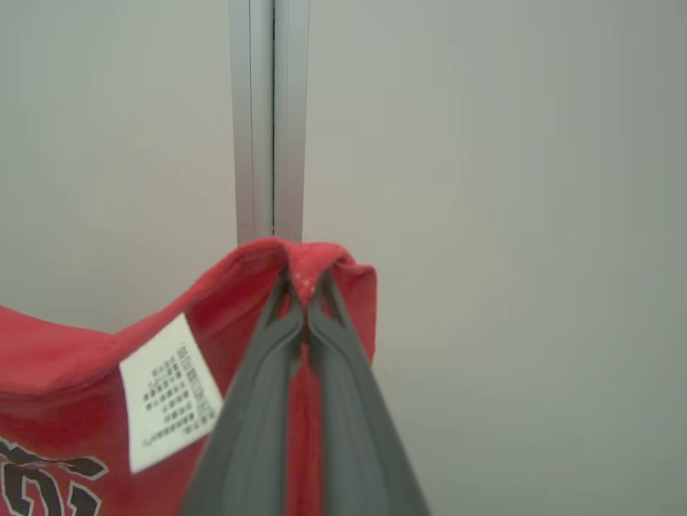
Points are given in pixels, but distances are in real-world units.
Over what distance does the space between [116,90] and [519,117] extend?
38.4 cm

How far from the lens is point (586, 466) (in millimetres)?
438

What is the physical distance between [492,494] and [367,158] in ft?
1.472

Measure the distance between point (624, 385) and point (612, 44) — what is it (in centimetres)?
34.0

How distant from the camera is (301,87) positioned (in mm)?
327

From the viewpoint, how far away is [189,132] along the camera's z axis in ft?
1.102

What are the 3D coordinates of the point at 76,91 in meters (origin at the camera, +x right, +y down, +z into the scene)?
(-0.273, -0.171, 0.325)

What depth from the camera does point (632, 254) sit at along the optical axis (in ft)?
1.156

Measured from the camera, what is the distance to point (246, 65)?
32.9cm

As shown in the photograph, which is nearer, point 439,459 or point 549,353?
point 549,353

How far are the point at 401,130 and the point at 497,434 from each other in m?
0.366

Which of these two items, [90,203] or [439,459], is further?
[439,459]

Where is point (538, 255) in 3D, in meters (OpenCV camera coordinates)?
(0.188, -0.003, 0.358)

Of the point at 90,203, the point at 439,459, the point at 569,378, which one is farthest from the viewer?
the point at 439,459

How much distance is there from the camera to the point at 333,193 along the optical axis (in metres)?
0.350

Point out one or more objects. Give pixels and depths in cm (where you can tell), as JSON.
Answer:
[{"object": "pale wall", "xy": [532, 215], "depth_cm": 34.5}, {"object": "label", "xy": [171, 391]}]

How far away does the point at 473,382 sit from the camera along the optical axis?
410 mm

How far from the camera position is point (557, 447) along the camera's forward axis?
432 mm
